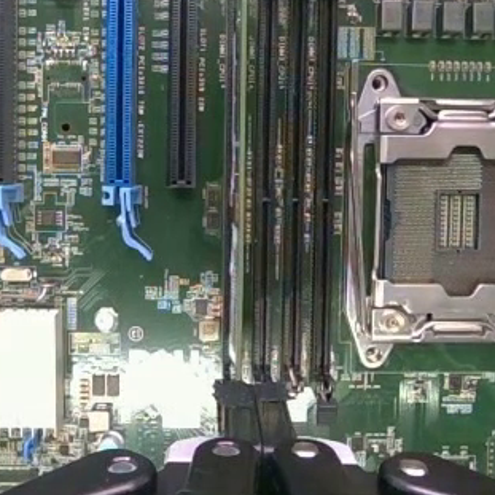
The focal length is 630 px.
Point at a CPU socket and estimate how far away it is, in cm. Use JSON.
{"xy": [467, 222], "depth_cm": 21.7}
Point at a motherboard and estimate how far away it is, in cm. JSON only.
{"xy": [317, 107], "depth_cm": 21.5}
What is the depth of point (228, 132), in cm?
21.6
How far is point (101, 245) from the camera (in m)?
0.217
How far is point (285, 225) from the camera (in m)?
0.217
